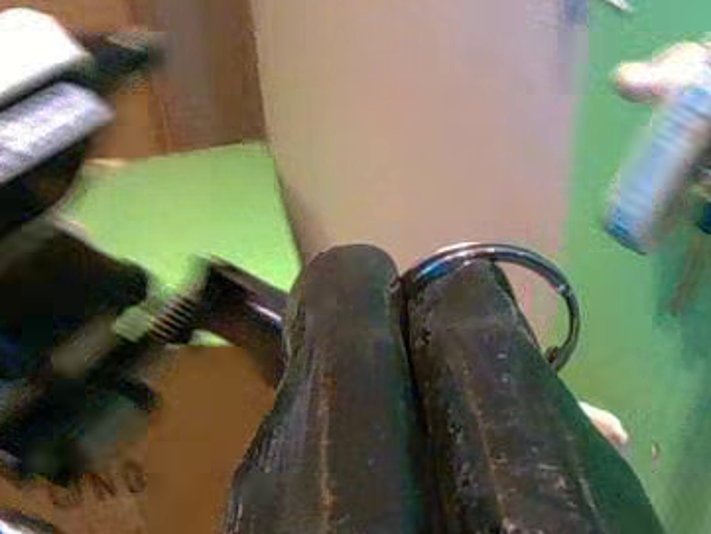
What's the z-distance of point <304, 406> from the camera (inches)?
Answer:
3 inches
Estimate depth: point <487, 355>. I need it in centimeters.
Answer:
7 centimeters
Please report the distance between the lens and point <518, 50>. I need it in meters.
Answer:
0.38 meters
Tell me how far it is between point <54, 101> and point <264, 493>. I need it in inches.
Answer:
4 inches
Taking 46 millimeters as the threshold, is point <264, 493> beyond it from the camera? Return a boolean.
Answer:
True
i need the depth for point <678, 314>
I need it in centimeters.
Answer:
29 centimeters
